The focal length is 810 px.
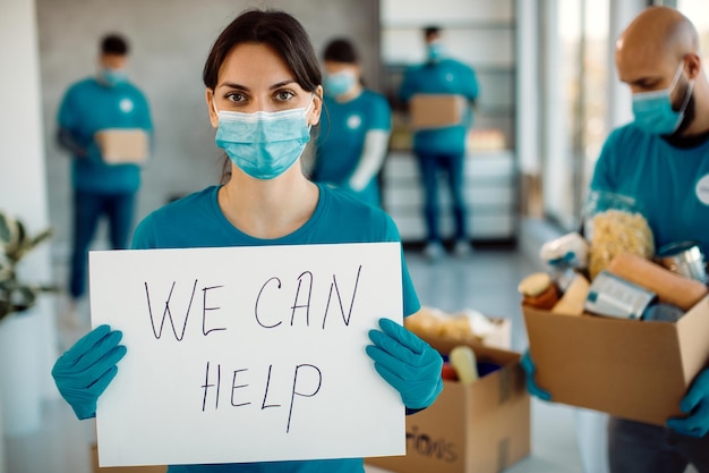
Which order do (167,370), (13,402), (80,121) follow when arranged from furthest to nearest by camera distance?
(80,121) → (13,402) → (167,370)

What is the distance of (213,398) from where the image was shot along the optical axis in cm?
132

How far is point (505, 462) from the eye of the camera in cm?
265

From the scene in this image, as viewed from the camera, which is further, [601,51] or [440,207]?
[440,207]

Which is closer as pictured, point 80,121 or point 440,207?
point 80,121

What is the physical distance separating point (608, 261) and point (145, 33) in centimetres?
564

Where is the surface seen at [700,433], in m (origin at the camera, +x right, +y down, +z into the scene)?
(0.79, 0.45, 1.86)

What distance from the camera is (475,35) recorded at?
270 inches

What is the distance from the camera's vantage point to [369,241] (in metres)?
1.39

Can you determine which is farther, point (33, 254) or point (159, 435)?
point (33, 254)

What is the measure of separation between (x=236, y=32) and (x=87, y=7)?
5953 millimetres

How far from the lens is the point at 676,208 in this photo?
207 centimetres

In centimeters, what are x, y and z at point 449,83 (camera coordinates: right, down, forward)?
(71, -114, 604)

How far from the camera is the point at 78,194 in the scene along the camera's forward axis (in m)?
4.71

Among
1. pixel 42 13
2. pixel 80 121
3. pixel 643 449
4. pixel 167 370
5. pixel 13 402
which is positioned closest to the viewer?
pixel 167 370

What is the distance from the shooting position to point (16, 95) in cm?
329

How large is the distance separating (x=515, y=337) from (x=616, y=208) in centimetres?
217

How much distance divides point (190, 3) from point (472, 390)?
5.41 metres

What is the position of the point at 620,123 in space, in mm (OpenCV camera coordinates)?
(1261, -538, 3844)

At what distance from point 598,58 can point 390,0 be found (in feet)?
7.23

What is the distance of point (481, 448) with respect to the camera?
2479 millimetres

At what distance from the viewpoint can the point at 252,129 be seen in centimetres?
137

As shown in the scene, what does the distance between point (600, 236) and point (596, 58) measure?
11.1 ft
